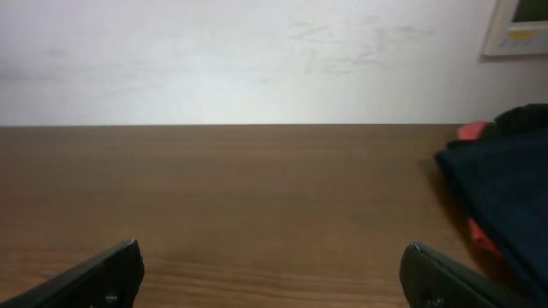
**How far forward, along the gripper's axis, is the dark blue garment at pixel [493, 169] from the tips of the jaws?**
In the pointing direction, the distance still to close between the jaws and the dark blue garment at pixel [493, 169] is 259 mm.

**Work out how far left or right the dark blue garment at pixel [493, 169] is from the claw.**
Centering the tool tip on the dark blue garment at pixel [493, 169] calls for a sideways translation of 299 mm right.

